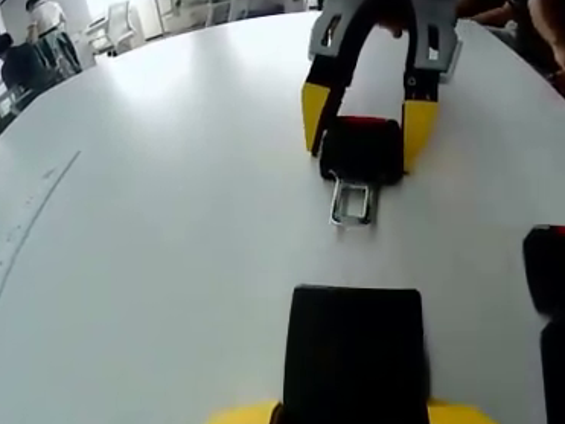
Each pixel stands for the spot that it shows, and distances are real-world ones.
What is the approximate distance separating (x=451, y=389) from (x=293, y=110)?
0.799 feet

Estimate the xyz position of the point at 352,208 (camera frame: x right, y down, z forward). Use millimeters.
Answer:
(41, -2, 187)

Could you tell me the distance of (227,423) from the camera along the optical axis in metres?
0.09

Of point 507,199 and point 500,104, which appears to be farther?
point 500,104

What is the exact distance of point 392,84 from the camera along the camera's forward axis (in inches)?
11.50

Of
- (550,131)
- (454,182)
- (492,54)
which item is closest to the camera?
(454,182)

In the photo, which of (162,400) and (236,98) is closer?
(162,400)

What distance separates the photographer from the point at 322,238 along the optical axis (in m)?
0.18

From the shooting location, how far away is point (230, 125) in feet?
0.91

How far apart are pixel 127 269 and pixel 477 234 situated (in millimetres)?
214

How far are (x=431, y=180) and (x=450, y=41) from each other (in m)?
0.10

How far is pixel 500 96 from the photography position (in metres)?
0.26

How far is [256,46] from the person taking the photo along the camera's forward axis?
0.44m

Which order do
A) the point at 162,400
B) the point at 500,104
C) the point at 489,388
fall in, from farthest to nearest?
the point at 500,104
the point at 162,400
the point at 489,388

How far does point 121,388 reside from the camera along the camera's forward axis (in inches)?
5.36

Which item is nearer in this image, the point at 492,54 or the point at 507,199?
the point at 507,199

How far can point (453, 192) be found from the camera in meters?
0.18

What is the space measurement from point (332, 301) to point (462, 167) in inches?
5.96

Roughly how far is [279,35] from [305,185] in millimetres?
367

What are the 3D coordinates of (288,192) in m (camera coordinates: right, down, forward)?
(0.004, -0.012, 0.205)

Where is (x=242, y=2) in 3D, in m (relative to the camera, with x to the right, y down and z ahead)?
(-0.321, -1.352, 1.774)

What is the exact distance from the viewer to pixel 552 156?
194 mm

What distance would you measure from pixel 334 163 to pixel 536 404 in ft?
0.56
